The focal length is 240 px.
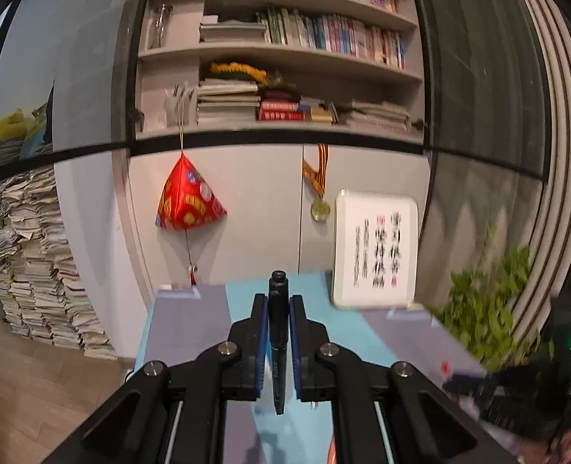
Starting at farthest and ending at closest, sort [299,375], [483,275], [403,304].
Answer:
[483,275], [403,304], [299,375]

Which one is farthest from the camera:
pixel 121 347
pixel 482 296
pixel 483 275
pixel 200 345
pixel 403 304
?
pixel 121 347

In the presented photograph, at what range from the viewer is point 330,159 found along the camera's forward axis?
27.91 inches

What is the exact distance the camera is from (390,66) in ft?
2.169

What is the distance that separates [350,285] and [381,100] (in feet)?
2.983

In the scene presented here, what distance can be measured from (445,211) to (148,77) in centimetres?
120.0

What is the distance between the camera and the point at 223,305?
0.474 metres

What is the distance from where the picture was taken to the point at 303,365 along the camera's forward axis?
77 millimetres

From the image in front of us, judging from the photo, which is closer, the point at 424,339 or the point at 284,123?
the point at 424,339

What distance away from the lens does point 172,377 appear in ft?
0.215

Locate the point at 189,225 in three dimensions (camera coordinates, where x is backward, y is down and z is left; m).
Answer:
(-0.563, -0.016, 0.238)

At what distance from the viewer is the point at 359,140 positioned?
0.731 m

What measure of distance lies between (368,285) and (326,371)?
433mm

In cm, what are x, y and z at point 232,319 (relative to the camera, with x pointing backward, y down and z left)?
(-43.8, 17.0, 10.3)

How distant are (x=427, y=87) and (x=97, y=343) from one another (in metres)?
1.760

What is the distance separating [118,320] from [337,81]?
1.277 meters

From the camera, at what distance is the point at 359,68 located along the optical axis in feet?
2.311

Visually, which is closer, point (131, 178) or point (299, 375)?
point (299, 375)

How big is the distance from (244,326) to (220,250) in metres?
0.668

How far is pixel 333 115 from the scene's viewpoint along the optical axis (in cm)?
84.8

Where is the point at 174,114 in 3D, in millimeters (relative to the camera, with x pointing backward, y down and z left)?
(-585, -343, 317)

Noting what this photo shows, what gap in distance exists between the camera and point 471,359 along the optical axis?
0.302m
